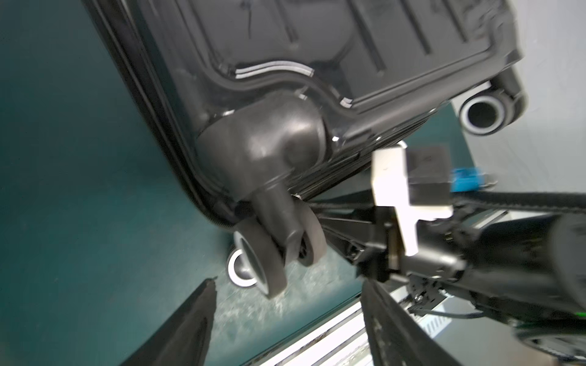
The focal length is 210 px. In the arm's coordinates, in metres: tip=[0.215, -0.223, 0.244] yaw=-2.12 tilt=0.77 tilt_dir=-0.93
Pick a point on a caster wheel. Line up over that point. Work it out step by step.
Caster wheel: at (241, 276)
Going straight down, the gripper lands at: (238, 250)
Error right in the image ≈ 0.005 m
Error up in the image ≈ -0.033 m
Image right, in the arm's axes = (cos(yaw), sin(yaw)) = (cos(-2.12), sin(-2.12)) = (-0.522, -0.853)
Image up, in the arm's axes = (-sin(yaw), cos(yaw)) = (0.853, -0.522)
Move = error right * image right + error up * image up = 0.005 * (-0.522, -0.853) + (-0.033) * (0.853, -0.522) = (-0.031, 0.013) m
Goal = tip + move = (0.215, -0.223) + (-0.031, 0.013) = (0.184, -0.210) m
Length of the move = sqrt((-0.031)^2 + 0.013^2) = 0.034 m
Lined up before moving (within 0.02 m)? 0.034 >= 0.02, so no
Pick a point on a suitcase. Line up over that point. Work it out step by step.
Suitcase: at (271, 89)
Going straight down, the gripper lands at: (238, 250)
Error right in the image ≈ -0.010 m, after correcting for the viewing angle (in raw pixels, the point is right of the landing spot)
Error up in the image ≈ 0.104 m
Image right, in the arm's axes = (cos(yaw), sin(yaw)) = (cos(-2.12), sin(-2.12)) = (-0.522, -0.853)
Image up, in the arm's axes = (-sin(yaw), cos(yaw)) = (0.853, -0.522)
Move = error right * image right + error up * image up = -0.010 * (-0.522, -0.853) + 0.104 * (0.853, -0.522) = (0.094, -0.046) m
Goal = tip + move = (0.215, -0.223) + (0.094, -0.046) = (0.309, -0.269) m
Length of the move = sqrt(0.094^2 + (-0.046)^2) = 0.105 m
Lined up before moving (within 0.02 m)? 0.105 >= 0.02, so no
